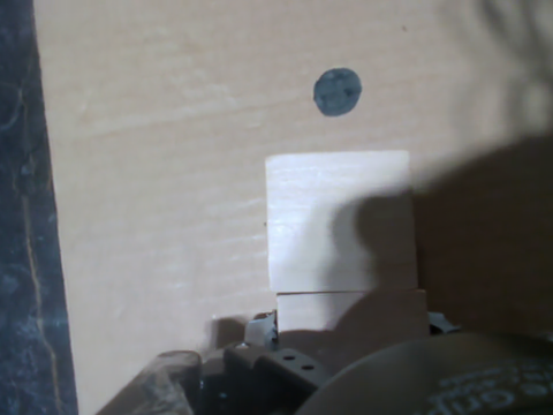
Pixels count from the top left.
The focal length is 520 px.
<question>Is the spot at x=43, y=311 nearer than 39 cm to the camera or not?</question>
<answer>yes</answer>
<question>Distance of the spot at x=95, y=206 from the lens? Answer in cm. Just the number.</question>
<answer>23.3</answer>
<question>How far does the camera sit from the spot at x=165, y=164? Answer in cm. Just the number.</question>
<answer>23.4</answer>
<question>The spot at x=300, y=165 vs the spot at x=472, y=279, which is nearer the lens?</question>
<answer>spot at x=300, y=165</answer>
